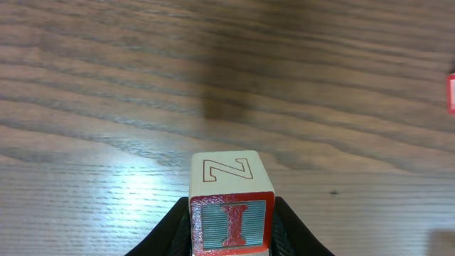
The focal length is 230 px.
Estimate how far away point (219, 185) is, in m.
0.08
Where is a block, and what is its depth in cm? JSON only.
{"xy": [231, 196], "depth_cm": 7.9}
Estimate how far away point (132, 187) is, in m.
0.16
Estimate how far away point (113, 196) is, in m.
0.16
